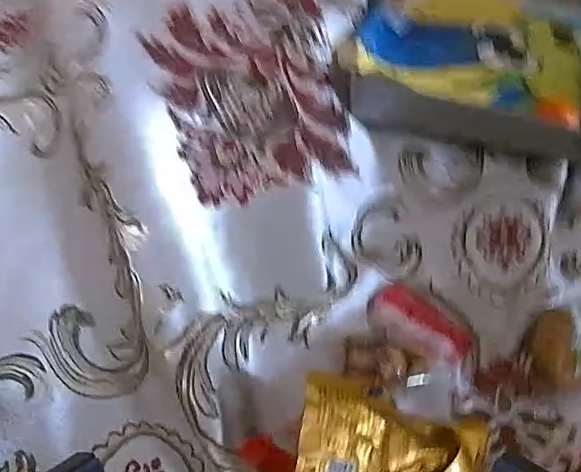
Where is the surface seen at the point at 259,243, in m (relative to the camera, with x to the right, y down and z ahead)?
(-0.018, 0.004, 0.342)

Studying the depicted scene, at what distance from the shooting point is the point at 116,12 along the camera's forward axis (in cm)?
37.9

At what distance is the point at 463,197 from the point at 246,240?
0.15 meters

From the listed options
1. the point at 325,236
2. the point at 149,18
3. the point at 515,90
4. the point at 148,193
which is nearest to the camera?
the point at 148,193

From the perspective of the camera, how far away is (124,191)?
0.31 m

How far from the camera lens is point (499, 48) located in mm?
496

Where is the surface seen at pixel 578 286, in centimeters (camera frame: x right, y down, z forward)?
(16.0, 2.5, 30.7)

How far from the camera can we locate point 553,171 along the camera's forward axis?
39.2cm

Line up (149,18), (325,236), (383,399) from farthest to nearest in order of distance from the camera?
(149,18) > (325,236) > (383,399)

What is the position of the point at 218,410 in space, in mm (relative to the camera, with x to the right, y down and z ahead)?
(-33, 78, 262)

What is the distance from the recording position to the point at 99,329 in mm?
300

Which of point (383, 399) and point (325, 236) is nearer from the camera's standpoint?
point (383, 399)

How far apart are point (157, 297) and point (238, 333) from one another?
0.155 feet

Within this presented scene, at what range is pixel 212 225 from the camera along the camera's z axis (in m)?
0.34

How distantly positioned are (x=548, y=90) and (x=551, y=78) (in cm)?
2.2

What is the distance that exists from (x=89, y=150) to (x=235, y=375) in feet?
0.49

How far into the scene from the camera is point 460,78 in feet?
1.51

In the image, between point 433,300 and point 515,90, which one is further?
point 515,90

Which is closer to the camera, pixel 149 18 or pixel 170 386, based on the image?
pixel 170 386

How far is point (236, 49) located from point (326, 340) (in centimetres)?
21.4

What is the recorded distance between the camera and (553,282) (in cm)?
32.7

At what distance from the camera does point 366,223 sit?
382 mm

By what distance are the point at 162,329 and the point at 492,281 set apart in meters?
0.19
